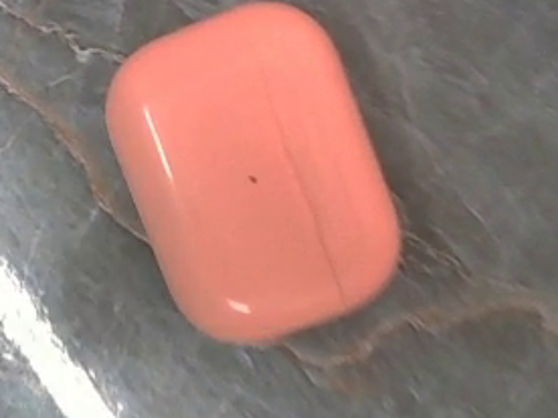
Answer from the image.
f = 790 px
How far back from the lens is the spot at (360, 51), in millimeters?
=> 157 millimeters
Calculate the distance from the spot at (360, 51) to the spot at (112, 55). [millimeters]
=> 50 millimeters
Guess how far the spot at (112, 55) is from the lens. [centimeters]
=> 15.6 centimeters
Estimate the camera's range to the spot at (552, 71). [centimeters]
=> 15.9 centimeters
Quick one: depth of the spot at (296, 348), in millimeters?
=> 164 millimeters
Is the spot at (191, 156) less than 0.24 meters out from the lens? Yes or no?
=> yes
